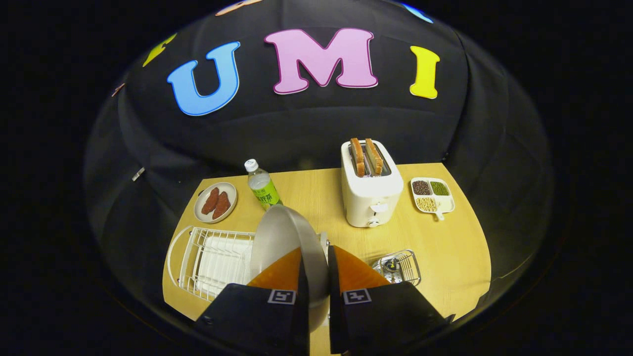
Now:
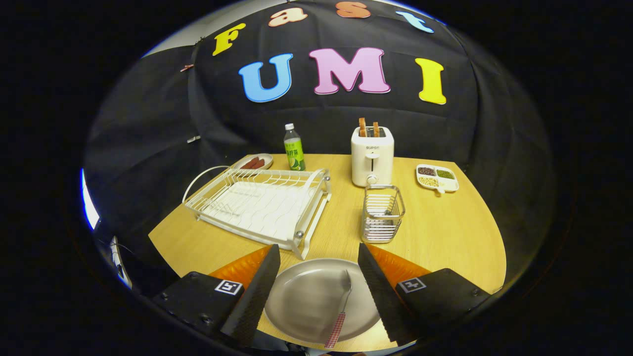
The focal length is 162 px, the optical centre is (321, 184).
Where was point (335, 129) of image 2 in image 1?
[306, 138]
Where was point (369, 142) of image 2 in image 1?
[373, 188]
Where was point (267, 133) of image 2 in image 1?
[219, 149]
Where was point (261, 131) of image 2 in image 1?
[212, 148]
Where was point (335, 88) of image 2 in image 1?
[304, 83]
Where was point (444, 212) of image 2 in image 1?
[443, 240]
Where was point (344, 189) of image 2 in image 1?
[340, 231]
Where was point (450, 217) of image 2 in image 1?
[448, 244]
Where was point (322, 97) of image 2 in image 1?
[285, 98]
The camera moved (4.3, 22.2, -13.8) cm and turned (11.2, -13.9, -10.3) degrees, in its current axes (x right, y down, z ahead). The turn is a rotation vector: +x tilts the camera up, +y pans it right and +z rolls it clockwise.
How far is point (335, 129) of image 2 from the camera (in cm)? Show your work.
In image 1: (306, 138)
Lens distortion: too large to triangulate
Estimated depth ≈ 71.7 cm
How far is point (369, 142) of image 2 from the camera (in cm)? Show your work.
In image 1: (373, 188)
Lens distortion: too large to triangulate
Estimated depth ≈ 41.1 cm
